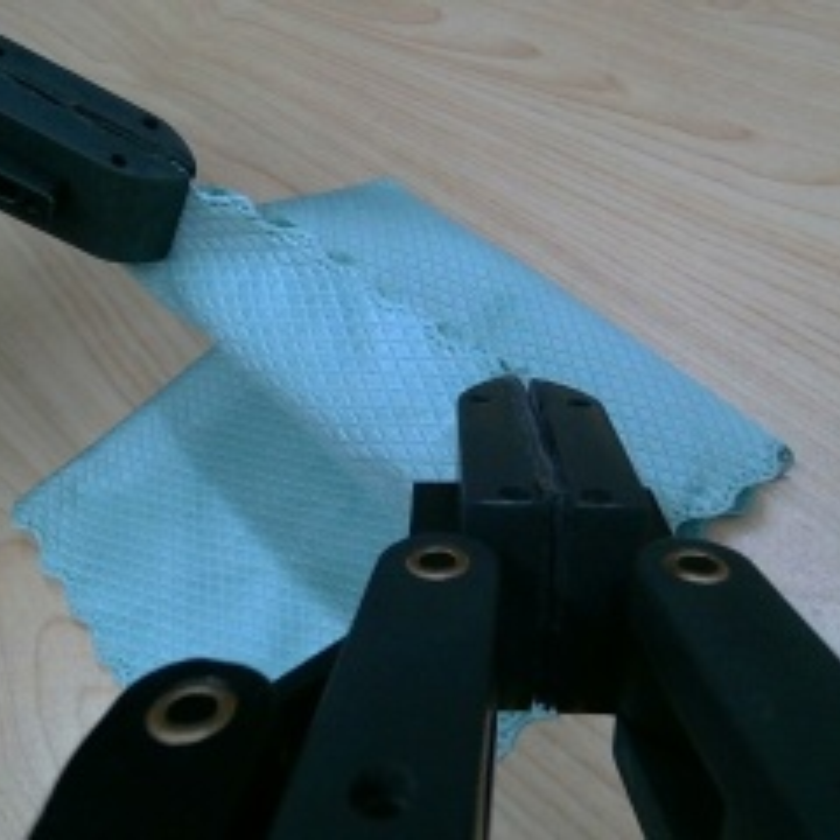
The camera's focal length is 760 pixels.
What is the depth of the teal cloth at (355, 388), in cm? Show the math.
Physical size ≈ 14.5 cm
Edges: (14, 512), (583, 306)
Size in the image = √((583 − 14)² + (512 − 306)²) = 605 px
Depth = focal length × physical size ÷ size in the image = 760 × 14.5 ÷ 605 = 18.2 cm
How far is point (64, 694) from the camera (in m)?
0.16
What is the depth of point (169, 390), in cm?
19.8
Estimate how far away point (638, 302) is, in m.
0.19
